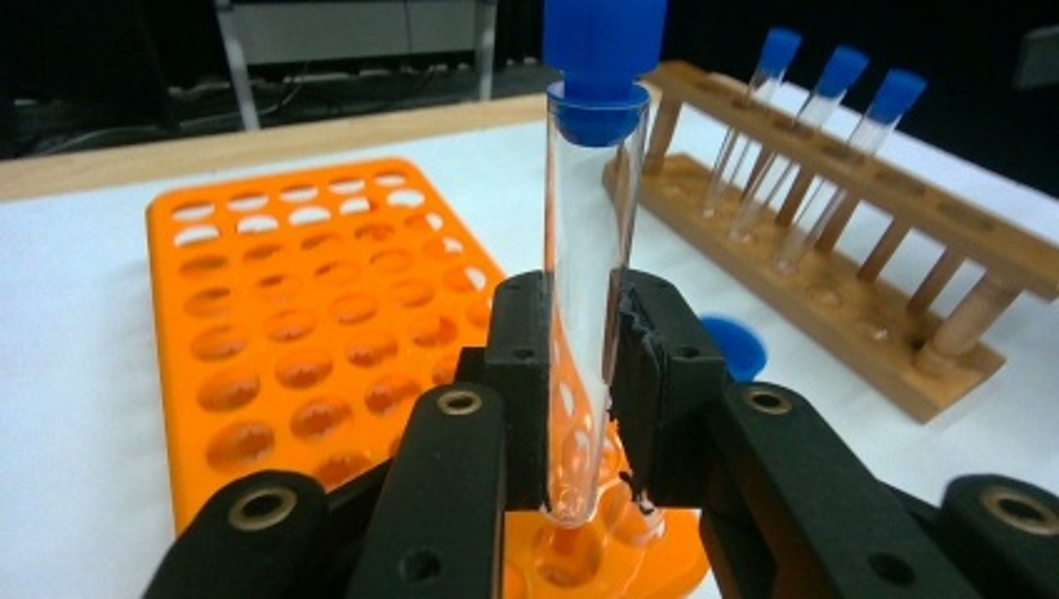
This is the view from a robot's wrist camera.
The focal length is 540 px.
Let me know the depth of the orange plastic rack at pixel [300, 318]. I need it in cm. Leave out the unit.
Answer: 19.6
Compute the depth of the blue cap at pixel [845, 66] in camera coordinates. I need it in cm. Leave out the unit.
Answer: 25.6
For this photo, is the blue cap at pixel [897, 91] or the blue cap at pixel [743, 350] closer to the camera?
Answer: blue cap at pixel [743, 350]
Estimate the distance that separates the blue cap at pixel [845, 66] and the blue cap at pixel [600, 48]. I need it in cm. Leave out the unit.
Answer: 25.0
